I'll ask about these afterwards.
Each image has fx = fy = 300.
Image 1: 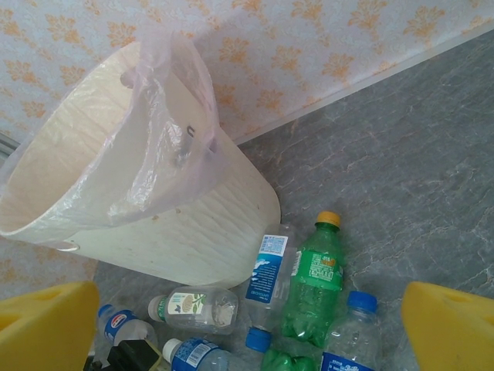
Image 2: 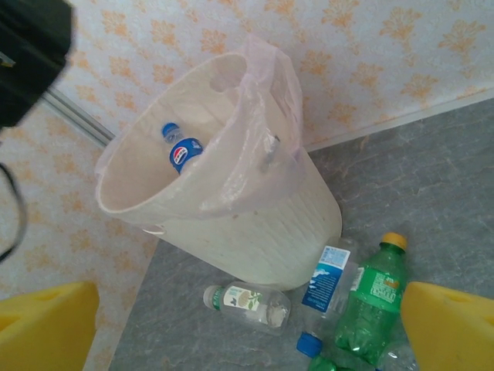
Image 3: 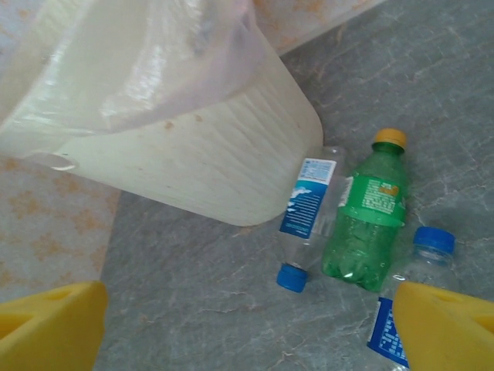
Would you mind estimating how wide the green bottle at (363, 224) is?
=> 0.058 meters
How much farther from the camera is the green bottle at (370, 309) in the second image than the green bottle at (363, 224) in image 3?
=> 0.077 meters
